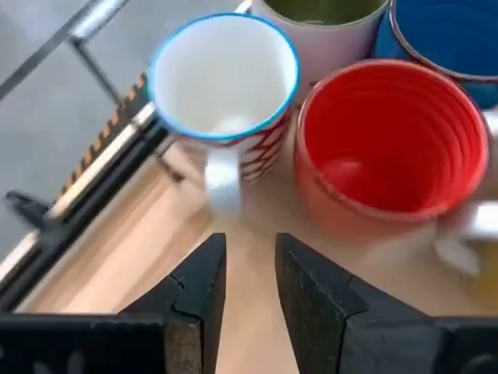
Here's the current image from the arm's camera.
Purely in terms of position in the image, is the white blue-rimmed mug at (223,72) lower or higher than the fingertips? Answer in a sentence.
In the image, the white blue-rimmed mug at (223,72) appears higher than the fingertips.
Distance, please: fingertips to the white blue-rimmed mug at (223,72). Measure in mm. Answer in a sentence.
Measured at the fingertips, my distance to the white blue-rimmed mug at (223,72) is 141 millimeters.
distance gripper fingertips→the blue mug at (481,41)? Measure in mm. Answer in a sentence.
From the fingertips, the distance to the blue mug at (481,41) comes to 214 millimeters.
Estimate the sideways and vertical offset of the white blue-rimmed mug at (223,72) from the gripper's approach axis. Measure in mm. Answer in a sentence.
To line the gripper up with the white blue-rimmed mug at (223,72) in its own frame, it should move 11 millimeters left and 53 millimeters up.
